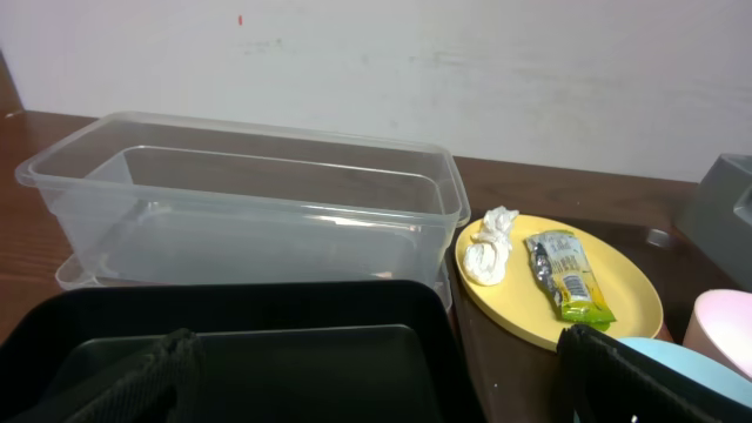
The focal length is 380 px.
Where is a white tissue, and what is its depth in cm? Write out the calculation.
Pixel: (487, 254)
Opposite edges: (474, 241), (510, 250)
Span in pixels = sqrt((510 - 474)^2 + (250 - 241)^2) = 37 px
Physical span ≈ 3.4 cm
Depth = focal length * physical span / span in pixels = 380 * 3.4 / 37 = 34.9 cm
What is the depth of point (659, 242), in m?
0.450
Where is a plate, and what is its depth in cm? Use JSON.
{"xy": [512, 301], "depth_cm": 34.5}
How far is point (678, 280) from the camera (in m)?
0.399
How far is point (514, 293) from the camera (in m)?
0.354
